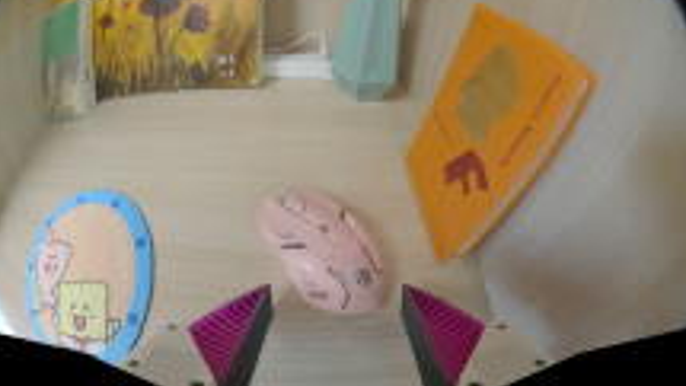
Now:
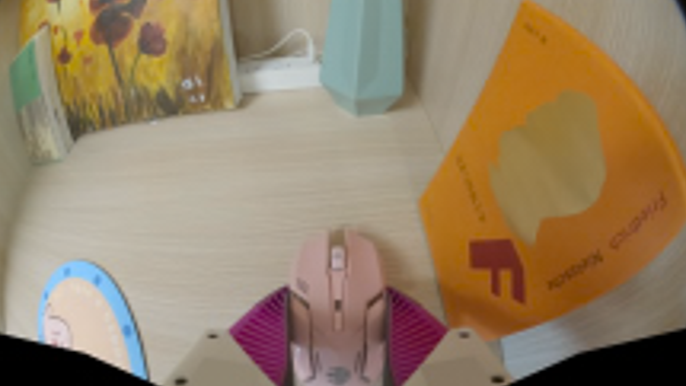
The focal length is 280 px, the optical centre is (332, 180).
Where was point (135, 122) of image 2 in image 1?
[164, 90]
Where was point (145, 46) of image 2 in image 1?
[189, 23]
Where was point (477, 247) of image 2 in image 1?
[449, 166]
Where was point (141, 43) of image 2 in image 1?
[187, 20]
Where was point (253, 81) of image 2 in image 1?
[273, 67]
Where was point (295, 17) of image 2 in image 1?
[312, 22]
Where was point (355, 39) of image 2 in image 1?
[363, 37]
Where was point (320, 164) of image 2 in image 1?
[327, 129]
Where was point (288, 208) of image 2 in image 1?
[301, 155]
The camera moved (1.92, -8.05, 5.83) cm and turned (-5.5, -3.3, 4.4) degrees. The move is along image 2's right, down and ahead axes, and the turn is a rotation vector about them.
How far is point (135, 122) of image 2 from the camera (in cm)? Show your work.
Same point in image 1: (164, 90)
Lens distortion: too large to triangulate
Depth by eye ≈ 32.0 cm
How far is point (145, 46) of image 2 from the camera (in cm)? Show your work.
Same point in image 1: (189, 23)
Lens distortion: too large to triangulate
Depth by eye ≈ 25.1 cm
